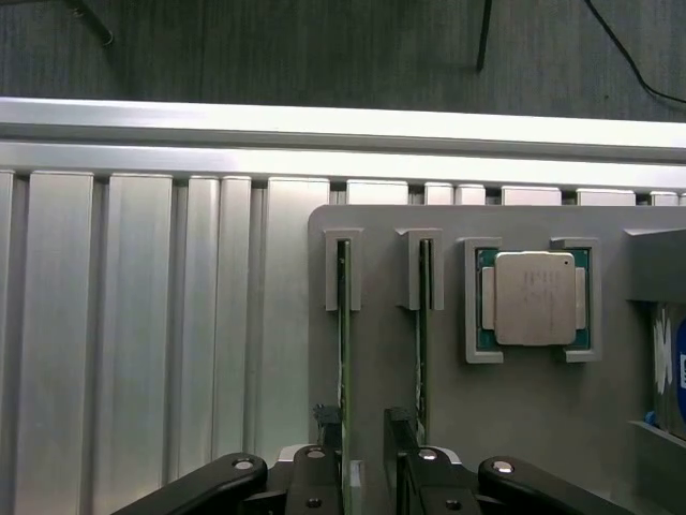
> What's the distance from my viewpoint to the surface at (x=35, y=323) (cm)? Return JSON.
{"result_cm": 20.8}
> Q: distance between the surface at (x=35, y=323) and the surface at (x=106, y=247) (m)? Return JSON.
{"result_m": 0.051}
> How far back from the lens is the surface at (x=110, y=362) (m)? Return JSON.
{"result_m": 0.208}
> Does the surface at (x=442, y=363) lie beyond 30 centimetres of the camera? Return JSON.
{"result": false}
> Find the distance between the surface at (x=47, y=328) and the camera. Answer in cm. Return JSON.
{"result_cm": 20.8}
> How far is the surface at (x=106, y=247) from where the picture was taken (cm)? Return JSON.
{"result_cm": 21.2}
